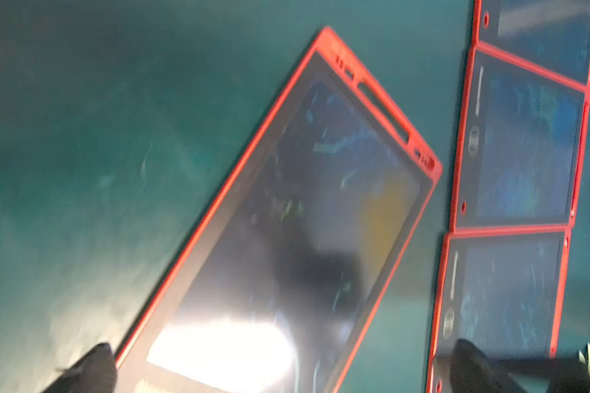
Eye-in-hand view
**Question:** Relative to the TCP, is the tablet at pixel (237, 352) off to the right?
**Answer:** no

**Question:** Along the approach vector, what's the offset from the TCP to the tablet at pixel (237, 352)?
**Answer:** around 2.4 in

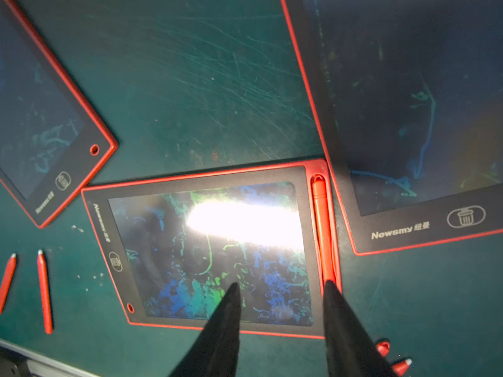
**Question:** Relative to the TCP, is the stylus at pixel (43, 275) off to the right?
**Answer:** no

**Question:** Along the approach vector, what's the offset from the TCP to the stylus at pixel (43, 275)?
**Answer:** around 4.1 in

